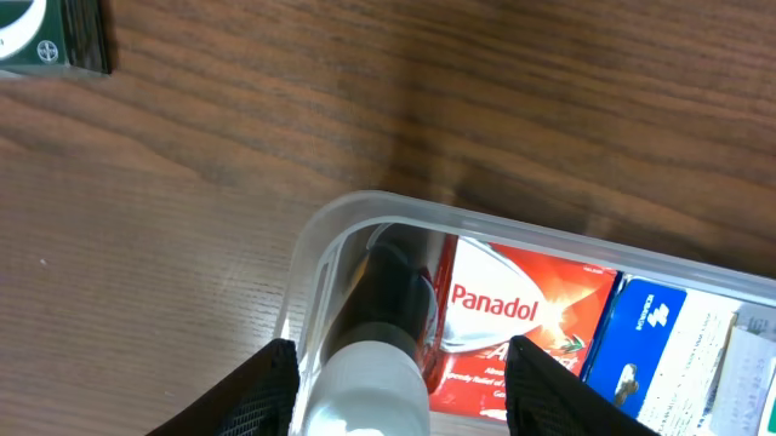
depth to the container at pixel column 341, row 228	19.4 cm
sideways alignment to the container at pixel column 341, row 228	2.4 cm to the left
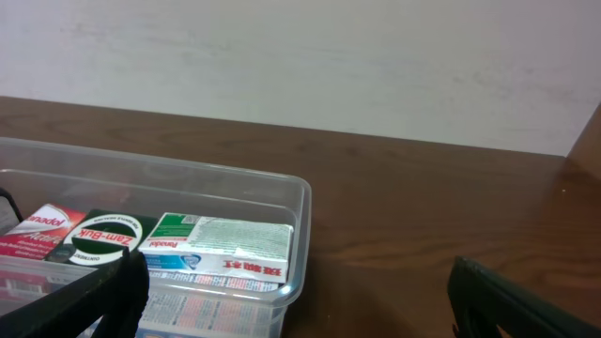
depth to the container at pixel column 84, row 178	29.3 cm
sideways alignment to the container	20.8 cm to the left
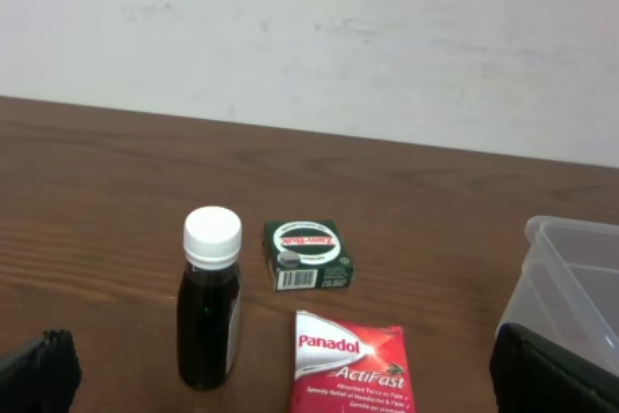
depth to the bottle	22.9 cm
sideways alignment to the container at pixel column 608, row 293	24.2 cm to the right
